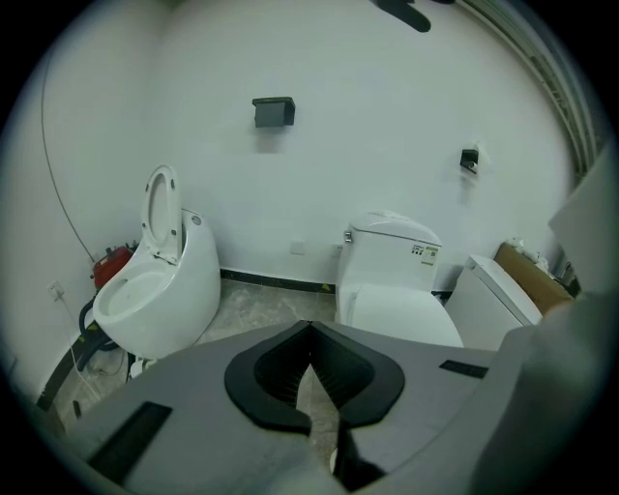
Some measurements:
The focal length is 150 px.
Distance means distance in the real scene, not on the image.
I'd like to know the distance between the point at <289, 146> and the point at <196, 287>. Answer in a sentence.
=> As the crow flies, the point at <289, 146> to the point at <196, 287> is 81.6 cm.
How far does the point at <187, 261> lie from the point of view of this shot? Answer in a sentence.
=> As far as I can tell, the point at <187, 261> is 48.7 cm from the camera.
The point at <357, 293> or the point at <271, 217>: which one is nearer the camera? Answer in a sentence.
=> Of the point at <357, 293> and the point at <271, 217>, nearest the camera position is the point at <357, 293>.
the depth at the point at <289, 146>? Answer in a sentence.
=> The depth at the point at <289, 146> is 65.9 cm.
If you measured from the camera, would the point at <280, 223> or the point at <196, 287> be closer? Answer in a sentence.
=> Looking at the point at <280, 223> and the point at <196, 287>, the camera sits closer to the point at <196, 287>.
